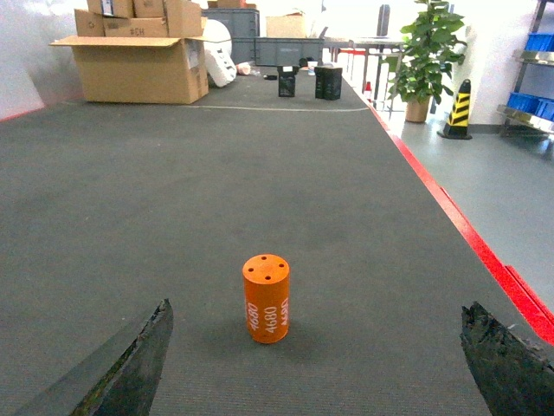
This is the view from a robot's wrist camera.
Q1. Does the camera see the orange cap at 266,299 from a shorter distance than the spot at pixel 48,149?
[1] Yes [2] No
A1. 1

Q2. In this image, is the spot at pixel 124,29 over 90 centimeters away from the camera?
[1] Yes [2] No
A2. 1

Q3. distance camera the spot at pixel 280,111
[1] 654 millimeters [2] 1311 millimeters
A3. 2

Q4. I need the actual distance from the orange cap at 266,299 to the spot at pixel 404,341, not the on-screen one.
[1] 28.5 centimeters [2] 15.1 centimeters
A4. 2

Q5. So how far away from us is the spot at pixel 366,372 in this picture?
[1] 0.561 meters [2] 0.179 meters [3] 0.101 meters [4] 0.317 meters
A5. 4

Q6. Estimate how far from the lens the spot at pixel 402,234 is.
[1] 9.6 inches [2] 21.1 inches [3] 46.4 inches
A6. 2

